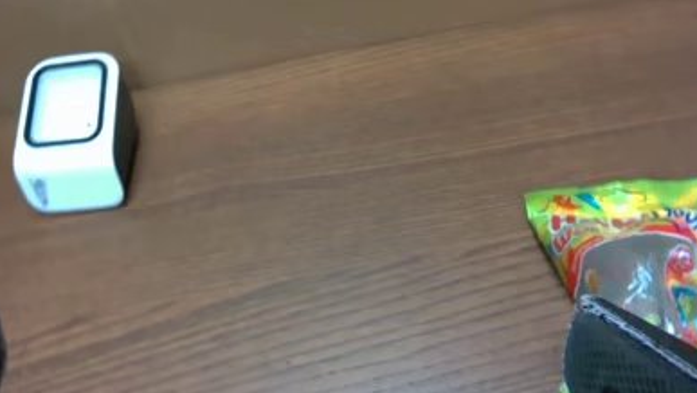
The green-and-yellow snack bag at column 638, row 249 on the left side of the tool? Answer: No
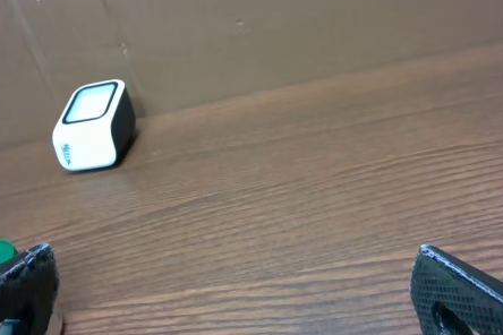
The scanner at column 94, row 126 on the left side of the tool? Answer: Yes
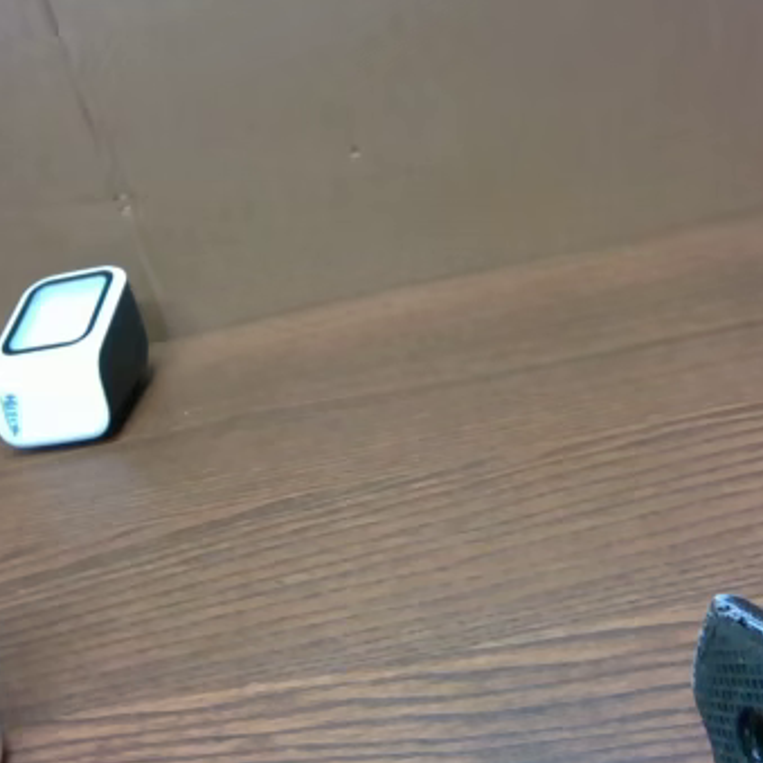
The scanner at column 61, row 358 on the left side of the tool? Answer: Yes
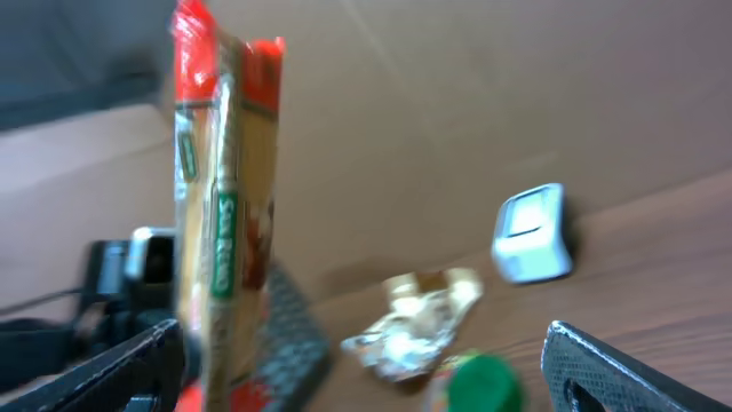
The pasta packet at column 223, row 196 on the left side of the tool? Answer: Yes
